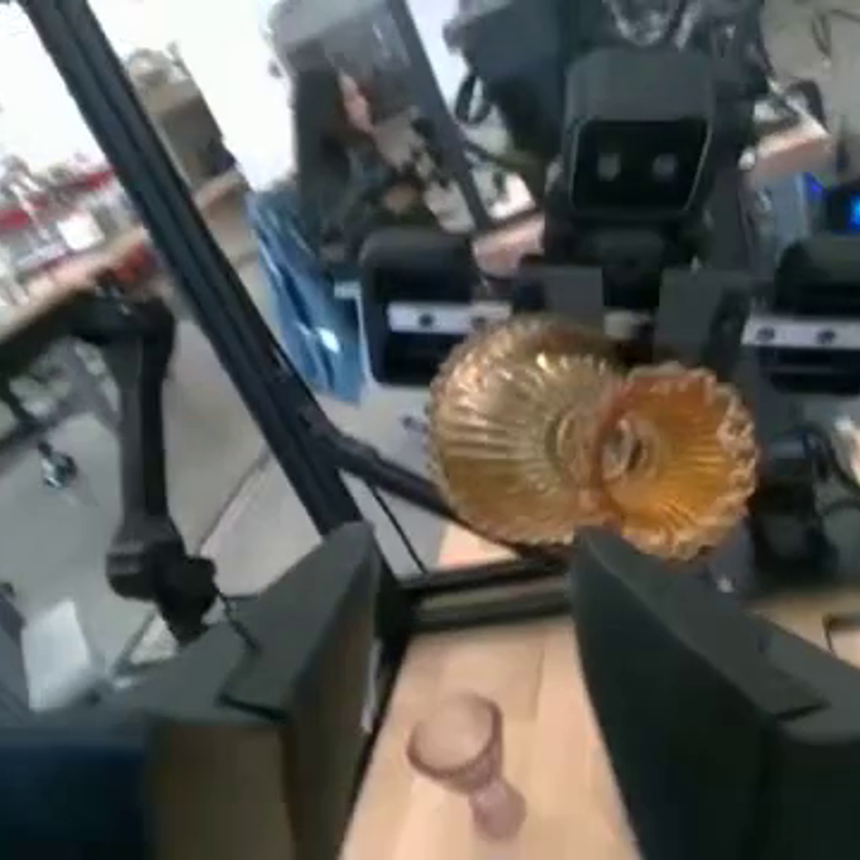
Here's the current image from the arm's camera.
Q: lateral offset of the amber holder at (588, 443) from the end effector's fingertips.
A: left: 0.033m
B: right: 0.033m
Answer:
B
Forward gap along the approach axis between gripper tips and the amber holder?
A: 0.080m
B: 0.041m
Answer:
A
